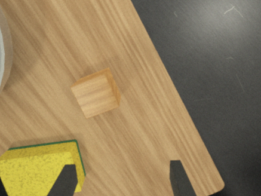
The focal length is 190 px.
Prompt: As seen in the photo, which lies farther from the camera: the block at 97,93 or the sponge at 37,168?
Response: Farther: the sponge

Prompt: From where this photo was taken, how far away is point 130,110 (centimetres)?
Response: 27.1 cm.

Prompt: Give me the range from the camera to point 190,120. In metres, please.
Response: Its depth is about 0.276 m.

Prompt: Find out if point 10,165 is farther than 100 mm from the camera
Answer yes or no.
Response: yes

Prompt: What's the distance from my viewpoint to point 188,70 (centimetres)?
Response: Point 188,70 sits about 25.2 cm away.

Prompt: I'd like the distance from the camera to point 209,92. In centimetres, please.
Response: It's roughly 26.2 cm from the lens.

